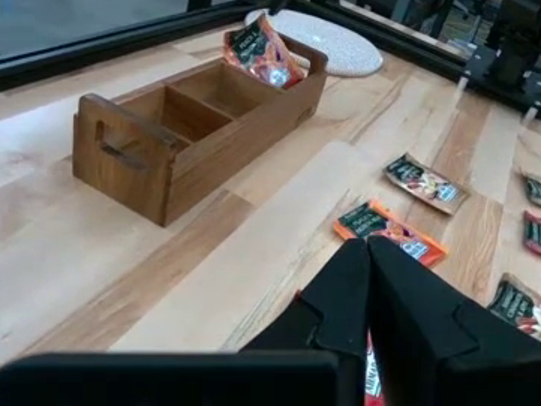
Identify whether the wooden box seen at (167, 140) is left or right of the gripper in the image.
left

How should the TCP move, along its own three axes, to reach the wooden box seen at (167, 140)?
Left: 10.3 centimetres / down: 2.1 centimetres / forward: 17.7 centimetres.

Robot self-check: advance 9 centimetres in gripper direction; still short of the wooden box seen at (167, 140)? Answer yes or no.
Yes.

